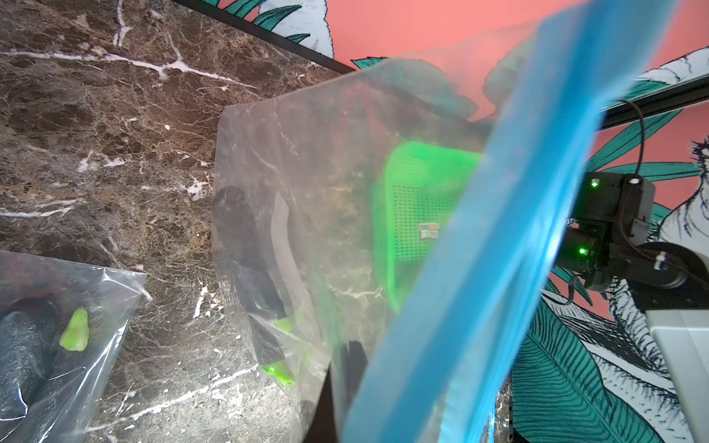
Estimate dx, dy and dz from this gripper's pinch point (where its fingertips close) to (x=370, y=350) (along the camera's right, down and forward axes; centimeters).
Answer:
(2.6, 9.6, 19.2)

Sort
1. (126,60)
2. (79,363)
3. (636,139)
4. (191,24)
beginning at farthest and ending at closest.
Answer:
(636,139), (191,24), (126,60), (79,363)

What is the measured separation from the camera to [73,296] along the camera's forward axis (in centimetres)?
27.6

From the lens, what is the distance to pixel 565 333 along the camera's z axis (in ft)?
1.93

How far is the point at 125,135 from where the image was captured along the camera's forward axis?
31.5 cm

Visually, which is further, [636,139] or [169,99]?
[636,139]

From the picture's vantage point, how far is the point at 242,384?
13.77 inches

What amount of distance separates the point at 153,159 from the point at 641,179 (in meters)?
0.61

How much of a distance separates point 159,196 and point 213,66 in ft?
0.64

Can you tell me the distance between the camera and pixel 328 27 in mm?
435

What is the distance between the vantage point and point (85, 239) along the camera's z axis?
291mm

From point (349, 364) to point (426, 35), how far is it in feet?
1.67

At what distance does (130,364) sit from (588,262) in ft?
1.87

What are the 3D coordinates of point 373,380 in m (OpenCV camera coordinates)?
(0.007, 0.046, 0.073)

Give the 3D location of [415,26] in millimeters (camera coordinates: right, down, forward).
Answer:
(116, -301, 423)

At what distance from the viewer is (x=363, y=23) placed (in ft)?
1.39

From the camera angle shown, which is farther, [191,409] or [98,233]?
[191,409]

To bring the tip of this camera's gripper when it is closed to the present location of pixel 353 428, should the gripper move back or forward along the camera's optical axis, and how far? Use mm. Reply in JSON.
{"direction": "back", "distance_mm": 35}

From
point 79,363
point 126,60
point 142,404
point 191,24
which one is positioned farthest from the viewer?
point 191,24

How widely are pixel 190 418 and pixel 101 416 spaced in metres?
0.09

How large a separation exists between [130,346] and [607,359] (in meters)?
0.85

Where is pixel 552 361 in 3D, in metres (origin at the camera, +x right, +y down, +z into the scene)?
(0.496, 0.334, 0.599)

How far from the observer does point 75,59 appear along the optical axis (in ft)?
0.98

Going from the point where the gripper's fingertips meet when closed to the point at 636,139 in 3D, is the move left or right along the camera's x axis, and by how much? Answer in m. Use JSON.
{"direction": "right", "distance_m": 0.625}

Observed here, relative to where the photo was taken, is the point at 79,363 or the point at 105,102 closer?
the point at 79,363

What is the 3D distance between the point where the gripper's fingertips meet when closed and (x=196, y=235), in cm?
32.2

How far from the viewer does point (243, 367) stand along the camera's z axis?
353 millimetres
